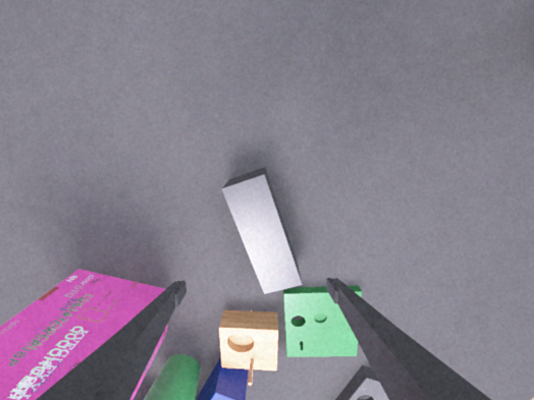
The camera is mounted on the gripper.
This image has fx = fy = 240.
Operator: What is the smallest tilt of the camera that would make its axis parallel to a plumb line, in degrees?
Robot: 17°
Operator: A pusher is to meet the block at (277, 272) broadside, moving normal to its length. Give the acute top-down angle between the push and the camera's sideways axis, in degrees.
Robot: 22°
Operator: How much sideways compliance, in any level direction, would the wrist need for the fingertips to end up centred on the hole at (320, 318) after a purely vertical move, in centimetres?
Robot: 13 centimeters
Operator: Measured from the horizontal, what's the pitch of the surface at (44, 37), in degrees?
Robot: 0°
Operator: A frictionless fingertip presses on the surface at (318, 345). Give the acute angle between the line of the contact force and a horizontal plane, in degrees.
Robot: 90°
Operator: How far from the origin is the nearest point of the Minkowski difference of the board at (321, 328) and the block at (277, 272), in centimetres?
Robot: 3 centimeters
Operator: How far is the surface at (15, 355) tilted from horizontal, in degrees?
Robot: 90°
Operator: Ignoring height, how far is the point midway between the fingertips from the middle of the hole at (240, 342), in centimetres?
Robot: 14 centimeters
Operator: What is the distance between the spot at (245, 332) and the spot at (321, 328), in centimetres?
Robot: 9 centimeters
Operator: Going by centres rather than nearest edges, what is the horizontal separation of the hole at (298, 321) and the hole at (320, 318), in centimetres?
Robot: 3 centimeters
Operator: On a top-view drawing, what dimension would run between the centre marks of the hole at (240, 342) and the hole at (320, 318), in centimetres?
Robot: 10 centimeters
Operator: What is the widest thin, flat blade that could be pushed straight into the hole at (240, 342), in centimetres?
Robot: 3 centimeters
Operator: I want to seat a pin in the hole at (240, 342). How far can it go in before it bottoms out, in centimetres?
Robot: 1 centimeter
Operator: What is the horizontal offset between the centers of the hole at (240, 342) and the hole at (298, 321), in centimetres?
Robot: 7 centimeters
